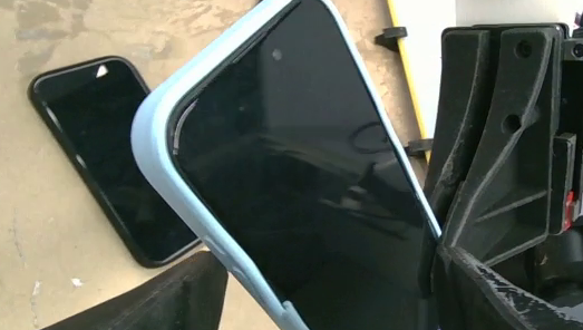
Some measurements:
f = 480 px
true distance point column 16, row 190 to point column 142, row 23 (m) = 0.17
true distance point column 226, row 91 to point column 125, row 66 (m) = 0.28
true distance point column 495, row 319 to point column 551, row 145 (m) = 0.15
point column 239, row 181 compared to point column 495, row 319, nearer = point column 495, row 319
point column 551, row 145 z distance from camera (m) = 0.21
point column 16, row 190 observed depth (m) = 0.32
